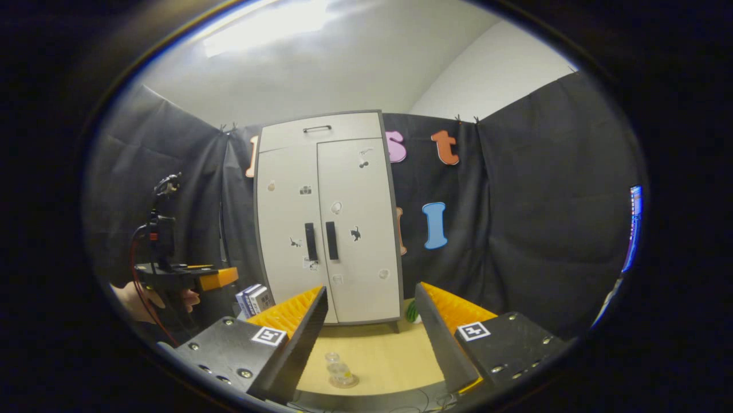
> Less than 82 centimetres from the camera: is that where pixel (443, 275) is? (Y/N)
N
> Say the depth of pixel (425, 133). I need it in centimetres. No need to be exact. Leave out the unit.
109
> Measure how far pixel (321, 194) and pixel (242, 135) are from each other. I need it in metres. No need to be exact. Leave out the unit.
0.92
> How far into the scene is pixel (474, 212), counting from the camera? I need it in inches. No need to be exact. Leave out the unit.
42
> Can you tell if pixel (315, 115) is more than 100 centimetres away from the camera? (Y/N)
N
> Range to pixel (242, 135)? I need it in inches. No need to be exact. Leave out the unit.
37
